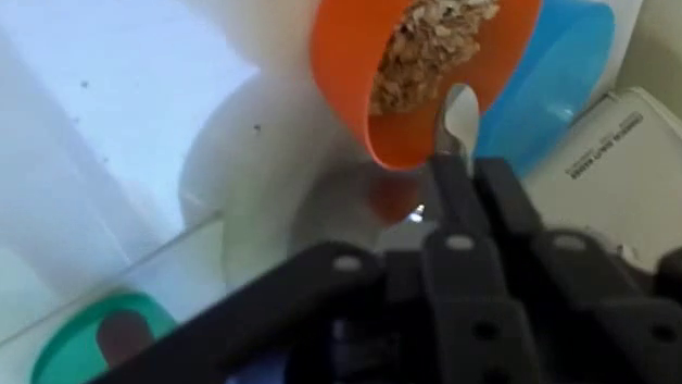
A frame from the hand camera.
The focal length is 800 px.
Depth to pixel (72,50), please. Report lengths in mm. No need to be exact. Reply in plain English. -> Estimated at 254 millimetres.
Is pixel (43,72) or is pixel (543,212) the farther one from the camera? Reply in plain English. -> That would be pixel (543,212).
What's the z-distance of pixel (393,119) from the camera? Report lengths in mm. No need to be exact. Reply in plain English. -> 383 millimetres.
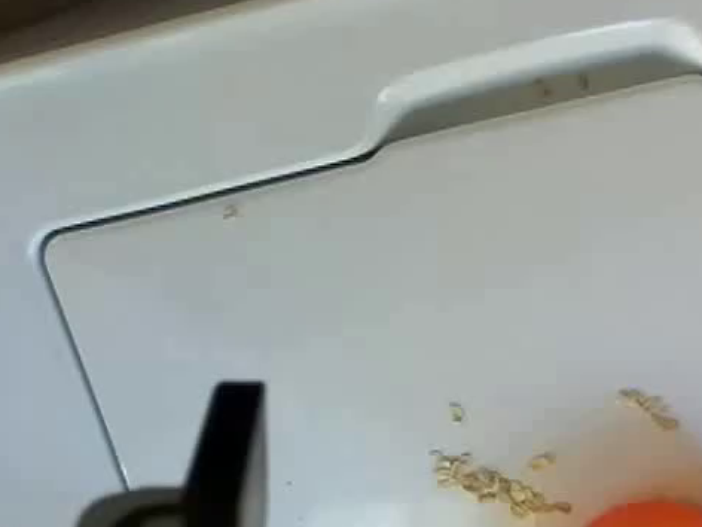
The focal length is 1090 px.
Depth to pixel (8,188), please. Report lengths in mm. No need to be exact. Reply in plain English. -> Estimated at 531 millimetres.
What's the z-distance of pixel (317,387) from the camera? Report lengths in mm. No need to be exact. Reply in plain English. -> 545 millimetres.
